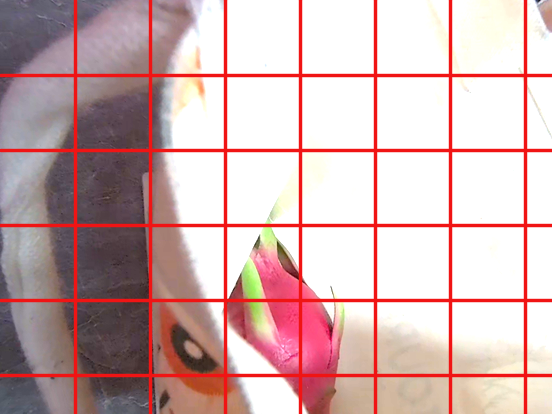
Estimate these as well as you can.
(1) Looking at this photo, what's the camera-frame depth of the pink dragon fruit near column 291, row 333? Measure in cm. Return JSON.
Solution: {"result_cm": 23.2}
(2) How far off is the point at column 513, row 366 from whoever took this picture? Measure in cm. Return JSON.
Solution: {"result_cm": 24.2}
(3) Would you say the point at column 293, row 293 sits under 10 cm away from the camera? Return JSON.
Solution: {"result": false}
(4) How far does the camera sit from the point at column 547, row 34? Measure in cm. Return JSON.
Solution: {"result_cm": 12.1}
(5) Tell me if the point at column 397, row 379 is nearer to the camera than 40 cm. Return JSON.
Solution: {"result": true}
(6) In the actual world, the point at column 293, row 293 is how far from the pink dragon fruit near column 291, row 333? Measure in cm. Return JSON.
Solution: {"result_cm": 2.6}
